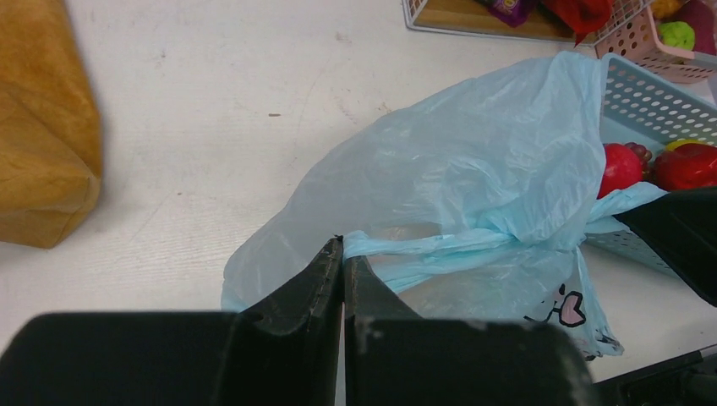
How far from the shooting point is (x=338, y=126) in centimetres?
40.3

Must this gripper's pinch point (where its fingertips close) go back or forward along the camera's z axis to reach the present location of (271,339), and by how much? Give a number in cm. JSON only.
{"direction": "back", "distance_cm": 10.8}

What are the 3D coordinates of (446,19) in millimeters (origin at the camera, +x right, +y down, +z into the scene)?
(116, -240, 465)

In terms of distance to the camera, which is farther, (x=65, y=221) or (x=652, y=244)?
(x=65, y=221)

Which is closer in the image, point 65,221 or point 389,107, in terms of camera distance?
point 65,221

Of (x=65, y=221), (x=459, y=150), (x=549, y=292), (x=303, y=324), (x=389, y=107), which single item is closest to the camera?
(x=303, y=324)

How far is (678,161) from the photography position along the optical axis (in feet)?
1.427

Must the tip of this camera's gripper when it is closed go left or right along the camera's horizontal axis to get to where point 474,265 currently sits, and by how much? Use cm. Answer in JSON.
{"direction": "right", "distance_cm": 6.2}

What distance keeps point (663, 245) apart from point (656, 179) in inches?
11.86

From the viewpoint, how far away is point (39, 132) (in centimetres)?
25.9

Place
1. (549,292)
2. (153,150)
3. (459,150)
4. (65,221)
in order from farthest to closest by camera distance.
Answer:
(153,150)
(65,221)
(549,292)
(459,150)

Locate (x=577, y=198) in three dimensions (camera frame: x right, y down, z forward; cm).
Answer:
(11.1, -0.5, 18.2)

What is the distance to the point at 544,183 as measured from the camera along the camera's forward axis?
18.0 cm

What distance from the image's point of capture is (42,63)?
0.313 m

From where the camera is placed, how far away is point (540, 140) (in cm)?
18.1

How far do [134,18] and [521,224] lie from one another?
1.354 feet

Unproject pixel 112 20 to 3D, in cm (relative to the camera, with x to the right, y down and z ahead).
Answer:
(-24.5, -18.7, 36.2)

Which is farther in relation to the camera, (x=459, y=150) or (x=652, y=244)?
(x=652, y=244)

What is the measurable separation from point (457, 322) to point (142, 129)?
391mm

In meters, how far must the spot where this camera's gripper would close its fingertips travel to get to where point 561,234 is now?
0.120

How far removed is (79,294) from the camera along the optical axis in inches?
12.06

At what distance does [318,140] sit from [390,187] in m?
0.226

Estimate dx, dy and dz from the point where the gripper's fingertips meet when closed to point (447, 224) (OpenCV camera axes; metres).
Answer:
(0.048, -0.009, 0.025)

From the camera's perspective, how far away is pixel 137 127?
13.67 inches

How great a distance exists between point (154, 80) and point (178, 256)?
0.177 metres

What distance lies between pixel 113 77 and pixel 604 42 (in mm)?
631

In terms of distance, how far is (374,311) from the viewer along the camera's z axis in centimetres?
7.9
